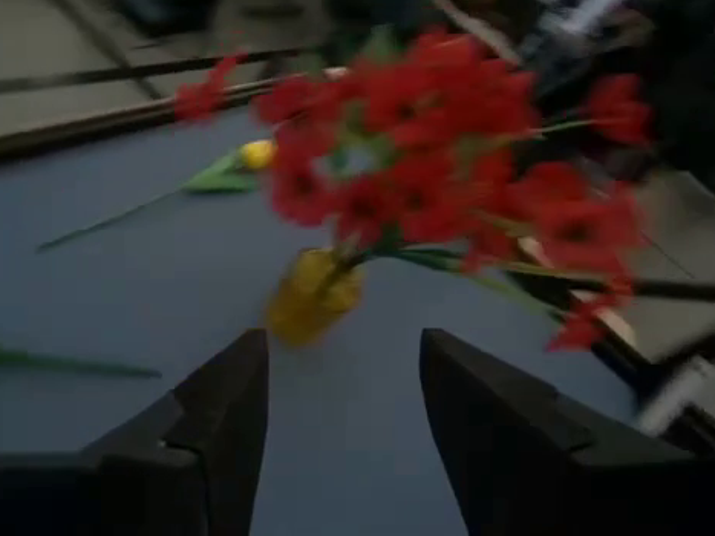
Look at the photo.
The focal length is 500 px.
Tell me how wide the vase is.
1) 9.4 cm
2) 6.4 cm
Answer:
2)
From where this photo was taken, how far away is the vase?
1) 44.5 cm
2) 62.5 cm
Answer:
1)
